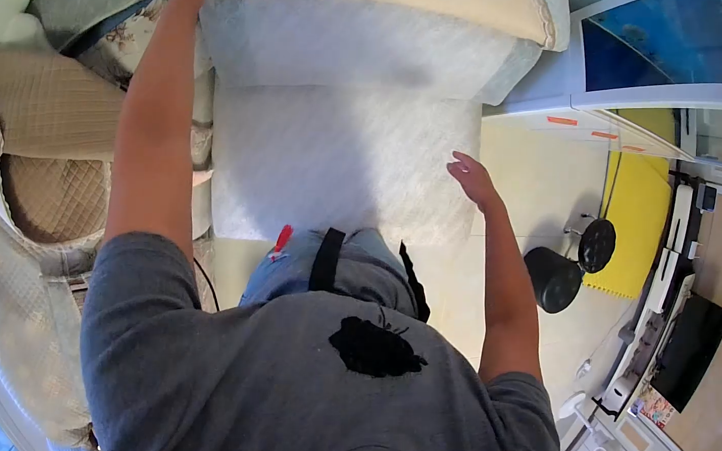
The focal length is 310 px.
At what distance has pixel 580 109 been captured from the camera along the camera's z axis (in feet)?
2.34

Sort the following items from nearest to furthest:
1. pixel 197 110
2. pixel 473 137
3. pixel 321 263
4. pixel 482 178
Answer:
pixel 321 263
pixel 482 178
pixel 197 110
pixel 473 137

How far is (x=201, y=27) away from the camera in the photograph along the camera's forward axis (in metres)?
0.57

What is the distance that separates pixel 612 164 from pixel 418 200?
1.47 meters

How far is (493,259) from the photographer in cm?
49.7

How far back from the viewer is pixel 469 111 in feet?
3.09

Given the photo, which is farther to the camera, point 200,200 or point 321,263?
point 200,200

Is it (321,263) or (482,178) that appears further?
(482,178)

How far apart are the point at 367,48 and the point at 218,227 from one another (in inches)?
28.77

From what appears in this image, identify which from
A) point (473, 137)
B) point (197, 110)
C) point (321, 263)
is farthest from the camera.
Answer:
point (473, 137)

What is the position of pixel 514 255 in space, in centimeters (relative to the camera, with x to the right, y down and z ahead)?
(25.0, 5.1, 46.6)

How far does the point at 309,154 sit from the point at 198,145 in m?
0.36

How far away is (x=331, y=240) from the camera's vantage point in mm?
525

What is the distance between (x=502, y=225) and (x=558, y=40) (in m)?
0.46

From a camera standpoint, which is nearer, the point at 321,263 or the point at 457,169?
the point at 321,263

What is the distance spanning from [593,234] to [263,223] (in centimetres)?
167.1

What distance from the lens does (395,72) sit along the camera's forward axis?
747 mm

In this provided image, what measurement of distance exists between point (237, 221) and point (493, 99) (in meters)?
0.91

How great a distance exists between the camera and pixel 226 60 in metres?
0.70

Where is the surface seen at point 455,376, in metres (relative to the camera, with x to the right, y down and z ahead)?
(0.095, 0.150, 0.274)

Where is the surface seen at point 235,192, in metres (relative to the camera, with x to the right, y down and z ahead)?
(-0.395, -0.101, 0.924)

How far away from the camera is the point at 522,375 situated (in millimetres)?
297

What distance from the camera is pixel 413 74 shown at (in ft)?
2.50
